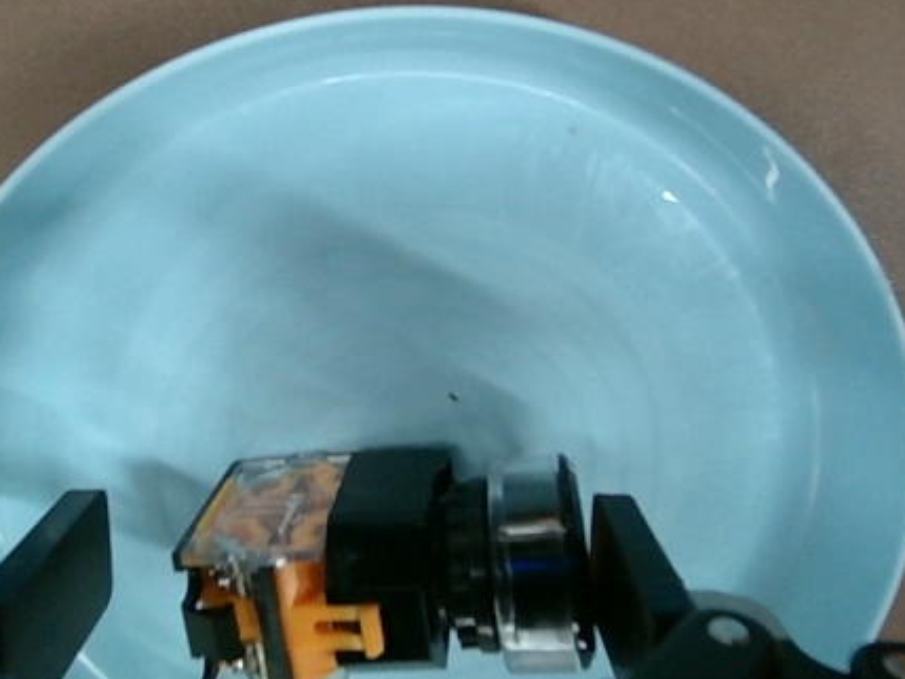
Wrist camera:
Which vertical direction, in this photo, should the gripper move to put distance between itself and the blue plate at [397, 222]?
down

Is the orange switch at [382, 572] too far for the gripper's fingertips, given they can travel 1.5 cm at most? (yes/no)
Yes.

